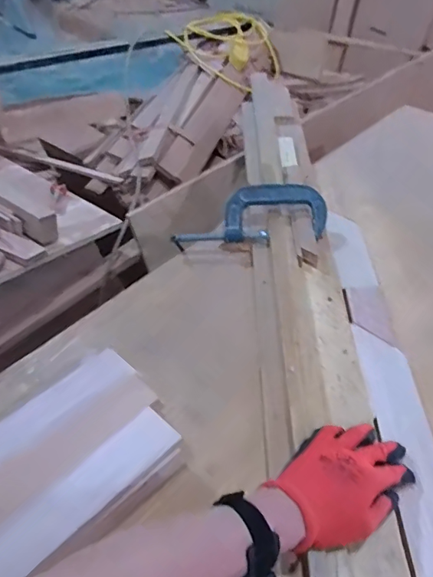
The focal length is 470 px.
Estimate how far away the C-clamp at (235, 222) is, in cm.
79.4
